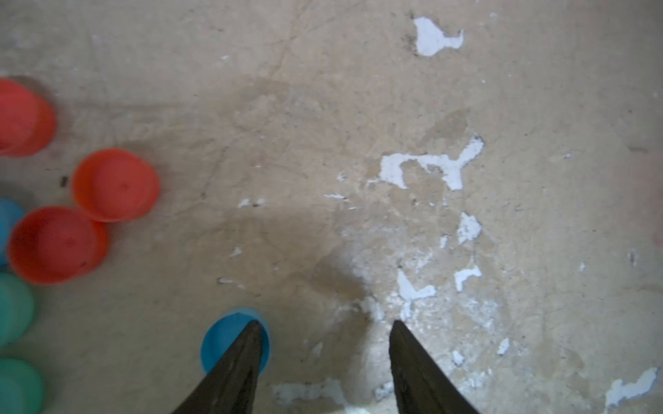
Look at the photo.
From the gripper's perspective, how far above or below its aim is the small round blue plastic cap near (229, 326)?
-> Up 2 millimetres
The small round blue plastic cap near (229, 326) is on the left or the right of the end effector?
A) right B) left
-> B
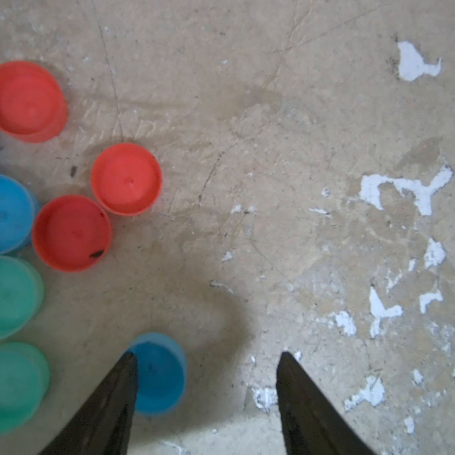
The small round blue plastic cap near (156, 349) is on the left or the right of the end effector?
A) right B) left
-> B
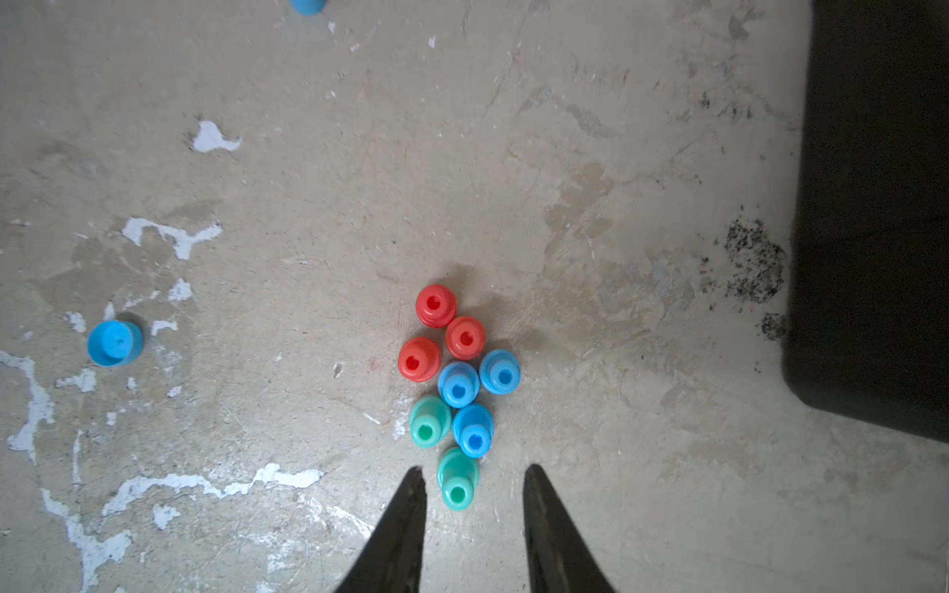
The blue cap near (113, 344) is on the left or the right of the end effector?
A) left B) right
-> A
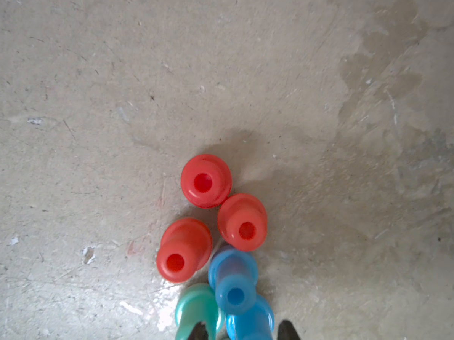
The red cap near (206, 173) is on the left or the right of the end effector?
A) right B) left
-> B
